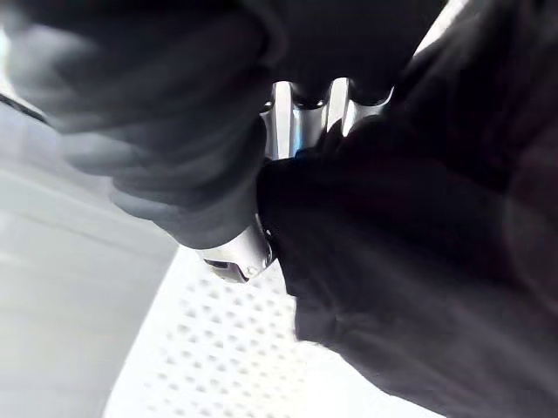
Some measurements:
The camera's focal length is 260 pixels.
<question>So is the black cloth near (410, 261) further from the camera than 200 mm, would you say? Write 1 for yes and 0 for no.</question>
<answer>0</answer>
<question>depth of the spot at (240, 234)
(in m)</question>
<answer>0.079</answer>
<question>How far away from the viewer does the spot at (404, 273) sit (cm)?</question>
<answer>8.4</answer>
